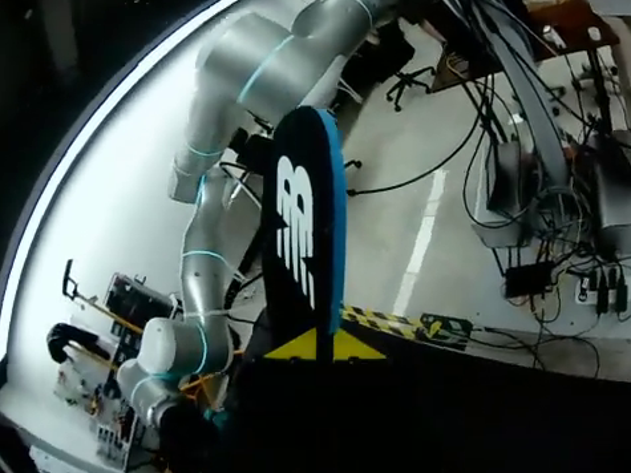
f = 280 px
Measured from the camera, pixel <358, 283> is 1.79 metres away.
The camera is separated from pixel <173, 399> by 0.34 metres.
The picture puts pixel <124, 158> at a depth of 2.42 metres.
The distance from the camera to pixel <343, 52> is 0.34 metres.
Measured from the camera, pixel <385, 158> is 2.27 metres away.
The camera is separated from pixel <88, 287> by 2.21 metres.
